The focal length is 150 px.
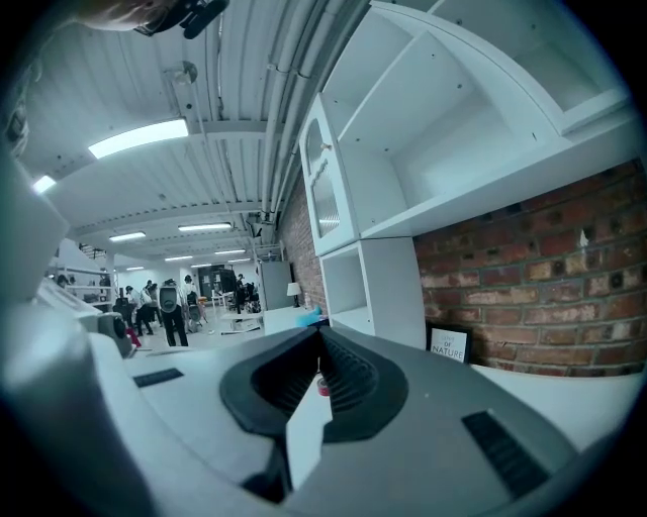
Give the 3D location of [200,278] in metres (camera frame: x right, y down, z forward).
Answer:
(-3.268, 0.713, 3.470)

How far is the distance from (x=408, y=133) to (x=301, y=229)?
5.519 feet

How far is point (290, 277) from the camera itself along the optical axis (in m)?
2.618

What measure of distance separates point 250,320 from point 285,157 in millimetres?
3772

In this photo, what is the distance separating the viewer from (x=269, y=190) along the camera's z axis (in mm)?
2306

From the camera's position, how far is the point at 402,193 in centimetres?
49.3

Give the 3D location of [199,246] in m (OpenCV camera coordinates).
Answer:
(-3.259, -0.138, 3.451)

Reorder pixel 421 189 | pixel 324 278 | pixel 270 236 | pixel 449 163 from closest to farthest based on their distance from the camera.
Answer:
pixel 449 163 < pixel 421 189 < pixel 324 278 < pixel 270 236

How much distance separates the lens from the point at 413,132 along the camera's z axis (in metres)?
0.375

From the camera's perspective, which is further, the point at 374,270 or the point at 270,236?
the point at 270,236

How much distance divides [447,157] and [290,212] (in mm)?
2363

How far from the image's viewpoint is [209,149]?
147.8 cm

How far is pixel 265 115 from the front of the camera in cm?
128.7

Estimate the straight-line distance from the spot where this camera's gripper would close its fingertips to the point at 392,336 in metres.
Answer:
0.380

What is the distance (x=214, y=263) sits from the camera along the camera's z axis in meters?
3.588

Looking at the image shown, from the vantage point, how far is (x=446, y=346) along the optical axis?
1.160 ft

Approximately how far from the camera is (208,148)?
1.434 metres

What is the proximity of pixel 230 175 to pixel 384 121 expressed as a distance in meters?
2.595

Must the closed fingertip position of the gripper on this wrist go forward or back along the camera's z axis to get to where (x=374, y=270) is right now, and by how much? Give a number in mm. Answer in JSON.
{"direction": "forward", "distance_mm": 274}

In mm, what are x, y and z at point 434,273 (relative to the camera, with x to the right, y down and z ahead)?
(408, 76, 472)

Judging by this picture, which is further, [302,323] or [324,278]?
[302,323]

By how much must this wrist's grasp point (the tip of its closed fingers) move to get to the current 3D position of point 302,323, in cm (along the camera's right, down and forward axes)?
(-15.7, 58.8, 117.1)

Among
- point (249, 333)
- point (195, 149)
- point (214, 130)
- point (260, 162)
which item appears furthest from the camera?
point (249, 333)

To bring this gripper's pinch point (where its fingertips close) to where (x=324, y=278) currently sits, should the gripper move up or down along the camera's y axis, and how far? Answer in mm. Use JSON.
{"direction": "down", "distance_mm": 56}

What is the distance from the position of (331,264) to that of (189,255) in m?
4.459

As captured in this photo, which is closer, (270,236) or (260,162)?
(260,162)

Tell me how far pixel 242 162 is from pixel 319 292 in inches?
83.66
